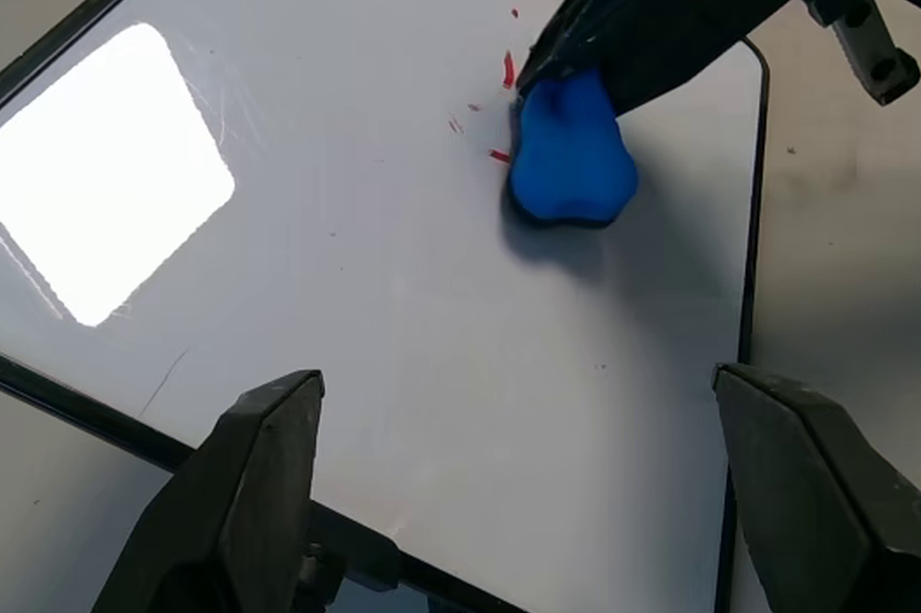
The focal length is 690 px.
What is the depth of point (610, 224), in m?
0.126
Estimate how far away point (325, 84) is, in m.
0.099
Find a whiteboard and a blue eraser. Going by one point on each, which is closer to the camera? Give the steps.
Whiteboard: at (242, 191), depth ≈ 8.6 cm
Blue eraser: at (574, 174), depth ≈ 11.1 cm
Comparison: 8.6 < 11.1
Answer: whiteboard
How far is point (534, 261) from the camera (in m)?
0.111
